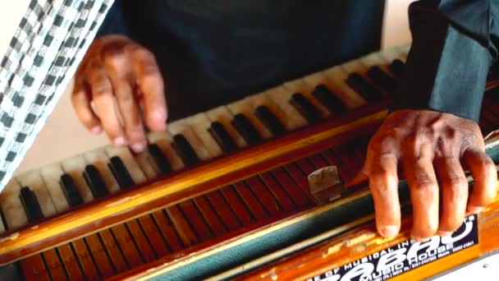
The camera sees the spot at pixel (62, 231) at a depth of 125 centimetres.
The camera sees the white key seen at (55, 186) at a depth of 134 centimetres.
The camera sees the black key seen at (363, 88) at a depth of 143 centimetres.
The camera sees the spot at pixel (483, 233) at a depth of 125 centimetres.
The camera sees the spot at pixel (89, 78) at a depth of 134 centimetres.
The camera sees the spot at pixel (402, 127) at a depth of 124 centimetres.
